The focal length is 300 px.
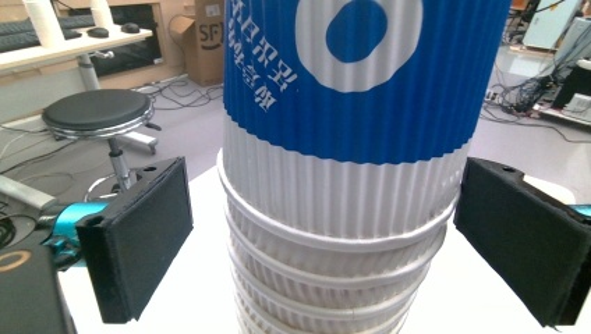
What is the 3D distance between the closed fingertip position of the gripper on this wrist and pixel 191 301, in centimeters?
29.5

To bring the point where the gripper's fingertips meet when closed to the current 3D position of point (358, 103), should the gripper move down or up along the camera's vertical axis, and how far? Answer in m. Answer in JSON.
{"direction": "up", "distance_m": 0.020}

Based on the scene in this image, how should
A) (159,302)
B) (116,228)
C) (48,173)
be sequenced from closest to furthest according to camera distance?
(116,228) → (159,302) → (48,173)

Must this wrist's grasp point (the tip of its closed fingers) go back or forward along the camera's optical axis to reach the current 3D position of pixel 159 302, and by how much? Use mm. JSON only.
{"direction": "forward", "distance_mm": 221}

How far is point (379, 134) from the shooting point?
0.198ft

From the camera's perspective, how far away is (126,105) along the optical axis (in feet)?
3.370

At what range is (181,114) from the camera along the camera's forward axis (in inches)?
83.80

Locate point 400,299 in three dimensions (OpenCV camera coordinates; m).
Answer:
(0.033, 0.041, 0.093)

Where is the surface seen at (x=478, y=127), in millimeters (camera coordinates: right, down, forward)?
(1287, -277, 2114)

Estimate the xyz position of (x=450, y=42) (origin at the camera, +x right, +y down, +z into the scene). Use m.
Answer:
(0.028, -0.023, 0.055)

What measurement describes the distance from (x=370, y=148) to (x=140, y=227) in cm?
5.5

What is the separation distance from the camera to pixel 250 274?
0.278 feet

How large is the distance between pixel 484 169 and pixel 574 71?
2.874 metres

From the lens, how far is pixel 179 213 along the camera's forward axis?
0.283 feet

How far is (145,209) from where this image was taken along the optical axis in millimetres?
71

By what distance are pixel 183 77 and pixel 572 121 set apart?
309.4cm

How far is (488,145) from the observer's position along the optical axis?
6.255 feet

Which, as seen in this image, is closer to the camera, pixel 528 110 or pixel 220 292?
pixel 220 292

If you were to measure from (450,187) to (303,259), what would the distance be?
37 mm

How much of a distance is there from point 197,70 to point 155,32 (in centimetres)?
40.9

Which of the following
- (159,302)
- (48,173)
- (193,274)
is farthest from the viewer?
(48,173)

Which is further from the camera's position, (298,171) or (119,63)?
(119,63)

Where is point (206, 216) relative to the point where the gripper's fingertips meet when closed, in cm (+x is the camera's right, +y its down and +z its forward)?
(-14.1, 6.6, 33.5)

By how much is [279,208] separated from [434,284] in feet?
1.227

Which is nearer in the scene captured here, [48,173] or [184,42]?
[48,173]

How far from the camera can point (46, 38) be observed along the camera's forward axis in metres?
1.131

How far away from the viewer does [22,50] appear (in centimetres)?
111.3
